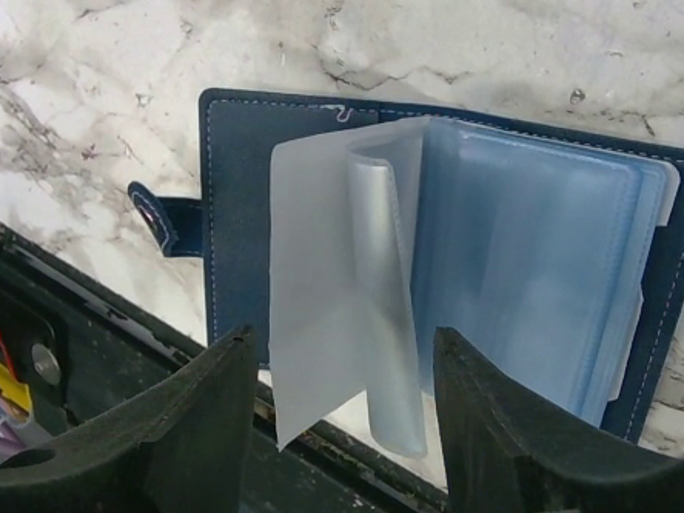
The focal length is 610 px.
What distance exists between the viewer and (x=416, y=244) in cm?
20.1

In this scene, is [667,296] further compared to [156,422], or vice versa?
[667,296]

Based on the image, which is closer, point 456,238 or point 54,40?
point 456,238

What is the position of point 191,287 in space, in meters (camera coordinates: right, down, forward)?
(-0.073, 0.015, 0.297)

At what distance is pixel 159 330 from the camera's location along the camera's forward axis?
334mm

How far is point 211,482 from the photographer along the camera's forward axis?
0.348ft

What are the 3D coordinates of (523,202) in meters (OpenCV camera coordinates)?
(0.052, -0.015, 0.170)

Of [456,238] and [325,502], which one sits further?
[325,502]

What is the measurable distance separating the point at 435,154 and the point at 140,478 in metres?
0.138

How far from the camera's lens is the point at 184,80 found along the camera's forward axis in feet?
0.837

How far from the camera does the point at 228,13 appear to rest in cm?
23.0

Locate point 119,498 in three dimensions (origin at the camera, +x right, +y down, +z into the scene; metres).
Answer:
(-0.025, 0.027, 0.069)

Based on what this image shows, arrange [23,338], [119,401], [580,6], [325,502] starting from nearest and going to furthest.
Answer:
[580,6] → [325,502] → [119,401] → [23,338]

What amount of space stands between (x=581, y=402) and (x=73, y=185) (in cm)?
27.7

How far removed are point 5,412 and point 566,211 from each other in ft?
1.583

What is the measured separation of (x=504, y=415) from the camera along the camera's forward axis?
0.088 m

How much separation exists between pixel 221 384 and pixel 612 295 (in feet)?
0.370

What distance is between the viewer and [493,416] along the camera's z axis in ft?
0.285

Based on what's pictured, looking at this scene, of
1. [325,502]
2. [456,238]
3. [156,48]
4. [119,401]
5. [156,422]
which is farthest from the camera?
[119,401]

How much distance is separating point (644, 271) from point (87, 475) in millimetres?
149

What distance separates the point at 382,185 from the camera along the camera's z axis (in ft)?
0.569

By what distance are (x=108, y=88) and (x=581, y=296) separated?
0.757 ft

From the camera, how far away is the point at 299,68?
21.9 centimetres
